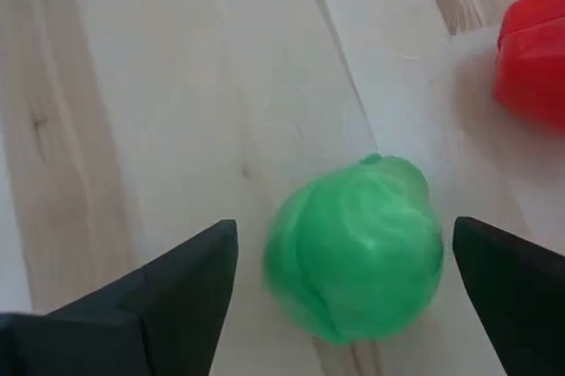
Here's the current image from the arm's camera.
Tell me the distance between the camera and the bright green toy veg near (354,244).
It's 9.8 cm away.
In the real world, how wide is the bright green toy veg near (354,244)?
Probably around 5.0 cm.
